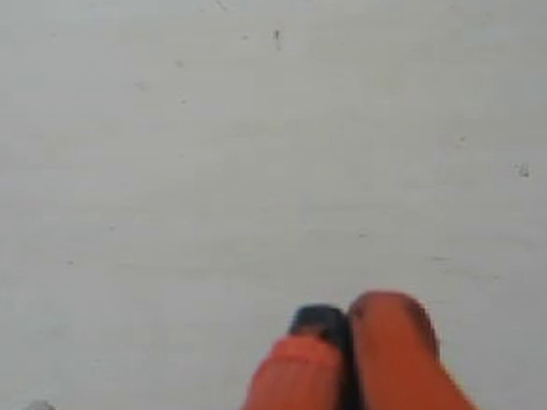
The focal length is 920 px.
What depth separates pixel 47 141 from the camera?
1.560 ft

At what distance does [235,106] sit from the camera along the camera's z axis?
0.48m

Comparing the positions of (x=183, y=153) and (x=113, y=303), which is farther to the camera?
(x=183, y=153)

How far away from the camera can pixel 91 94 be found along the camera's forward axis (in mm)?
505

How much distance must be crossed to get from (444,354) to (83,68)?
0.29m

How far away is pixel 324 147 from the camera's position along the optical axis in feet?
1.44

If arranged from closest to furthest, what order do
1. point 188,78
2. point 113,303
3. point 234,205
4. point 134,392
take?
point 134,392
point 113,303
point 234,205
point 188,78

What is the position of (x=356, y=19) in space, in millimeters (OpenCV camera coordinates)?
(48, -108, 531)

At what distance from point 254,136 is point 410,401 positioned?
370 millimetres

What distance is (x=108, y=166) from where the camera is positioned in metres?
0.45

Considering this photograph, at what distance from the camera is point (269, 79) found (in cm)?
49.3

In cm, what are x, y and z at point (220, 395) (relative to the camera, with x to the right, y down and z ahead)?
(-1.8, 6.7, 33.9)

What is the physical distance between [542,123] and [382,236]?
4.18 inches

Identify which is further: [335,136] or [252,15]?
[252,15]

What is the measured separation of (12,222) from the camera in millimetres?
429

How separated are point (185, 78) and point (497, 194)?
192 mm

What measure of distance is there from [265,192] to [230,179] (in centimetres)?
2.1

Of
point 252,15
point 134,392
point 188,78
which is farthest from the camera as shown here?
point 252,15

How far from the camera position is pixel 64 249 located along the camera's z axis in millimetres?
411

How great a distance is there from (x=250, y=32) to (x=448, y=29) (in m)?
0.11

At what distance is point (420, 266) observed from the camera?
37.3 centimetres

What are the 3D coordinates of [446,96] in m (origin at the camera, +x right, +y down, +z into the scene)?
(0.087, -0.054, 0.459)

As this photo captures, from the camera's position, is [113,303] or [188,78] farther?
[188,78]
